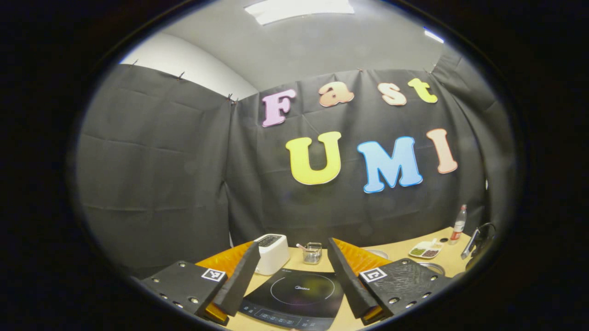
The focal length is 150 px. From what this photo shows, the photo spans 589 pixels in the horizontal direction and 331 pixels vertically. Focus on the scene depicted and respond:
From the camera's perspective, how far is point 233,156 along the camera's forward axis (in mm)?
1065

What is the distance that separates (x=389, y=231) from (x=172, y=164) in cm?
141.7

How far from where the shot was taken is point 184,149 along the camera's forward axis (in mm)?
790

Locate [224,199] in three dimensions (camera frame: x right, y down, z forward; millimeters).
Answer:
(-518, 263, 973)

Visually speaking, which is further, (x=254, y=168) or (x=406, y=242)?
(x=254, y=168)

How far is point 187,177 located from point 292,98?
994mm

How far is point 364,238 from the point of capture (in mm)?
718

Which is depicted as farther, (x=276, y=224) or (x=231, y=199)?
(x=231, y=199)

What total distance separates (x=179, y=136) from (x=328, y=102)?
1069 mm

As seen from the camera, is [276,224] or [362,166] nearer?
[362,166]

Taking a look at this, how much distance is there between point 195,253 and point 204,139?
37.03 inches

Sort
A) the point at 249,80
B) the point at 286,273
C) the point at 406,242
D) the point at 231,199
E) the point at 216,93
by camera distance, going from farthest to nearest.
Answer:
the point at 249,80 > the point at 216,93 > the point at 231,199 > the point at 406,242 > the point at 286,273

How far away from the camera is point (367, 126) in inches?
31.12

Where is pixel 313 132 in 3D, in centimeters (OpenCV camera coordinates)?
(11.7, -26.1, 90.6)

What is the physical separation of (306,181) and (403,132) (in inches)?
28.30

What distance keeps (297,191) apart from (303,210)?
13.7 centimetres

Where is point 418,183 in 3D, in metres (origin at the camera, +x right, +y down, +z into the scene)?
(0.743, 0.104, 0.644)

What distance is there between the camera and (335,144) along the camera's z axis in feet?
2.74

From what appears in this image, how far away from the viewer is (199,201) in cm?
80.6

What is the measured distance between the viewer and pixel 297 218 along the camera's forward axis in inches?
33.90

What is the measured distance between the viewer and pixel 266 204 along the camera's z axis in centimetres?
93.3

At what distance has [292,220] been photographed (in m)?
0.87

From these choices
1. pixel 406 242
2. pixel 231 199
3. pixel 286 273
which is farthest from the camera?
pixel 231 199
